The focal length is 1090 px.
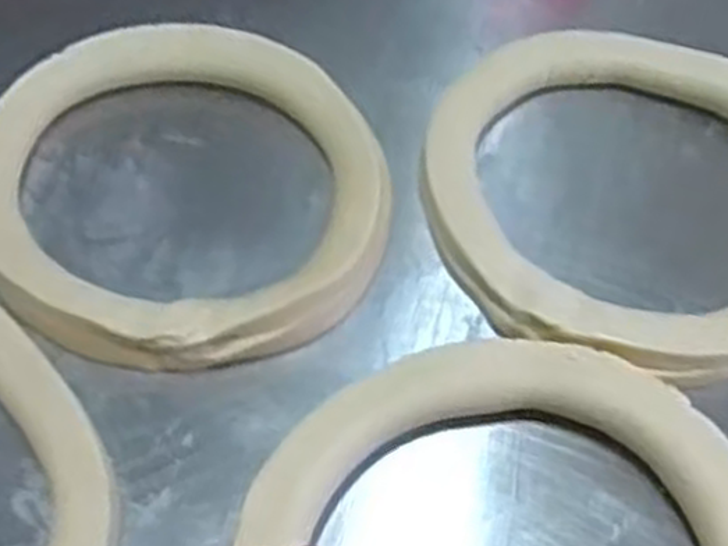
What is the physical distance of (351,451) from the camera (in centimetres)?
48.6

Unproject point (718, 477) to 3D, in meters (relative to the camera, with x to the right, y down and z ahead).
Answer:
(0.156, 0.090, 0.471)

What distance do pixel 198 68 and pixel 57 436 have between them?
24.5 centimetres

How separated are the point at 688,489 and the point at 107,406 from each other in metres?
0.27

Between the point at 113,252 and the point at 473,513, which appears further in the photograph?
the point at 113,252

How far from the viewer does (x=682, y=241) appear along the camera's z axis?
59.0 cm

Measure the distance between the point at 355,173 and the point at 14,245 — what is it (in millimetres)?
176

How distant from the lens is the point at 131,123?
0.65 m

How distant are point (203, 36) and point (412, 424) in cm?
27.8

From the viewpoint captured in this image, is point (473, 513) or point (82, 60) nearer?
point (473, 513)

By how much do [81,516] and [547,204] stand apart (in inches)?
11.72

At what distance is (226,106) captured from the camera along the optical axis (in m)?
0.65

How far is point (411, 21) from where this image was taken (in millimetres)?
727

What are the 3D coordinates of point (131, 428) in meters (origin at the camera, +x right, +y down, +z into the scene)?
(-0.109, 0.074, 0.522)

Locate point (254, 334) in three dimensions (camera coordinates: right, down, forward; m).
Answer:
(-0.053, 0.030, 0.532)

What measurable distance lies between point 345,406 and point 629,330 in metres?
0.14

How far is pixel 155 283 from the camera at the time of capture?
0.58 metres

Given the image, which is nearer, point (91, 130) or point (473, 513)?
point (473, 513)

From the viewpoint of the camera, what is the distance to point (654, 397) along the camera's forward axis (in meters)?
0.49

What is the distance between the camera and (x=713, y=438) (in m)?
0.48

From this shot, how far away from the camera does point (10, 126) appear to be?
62.3 centimetres
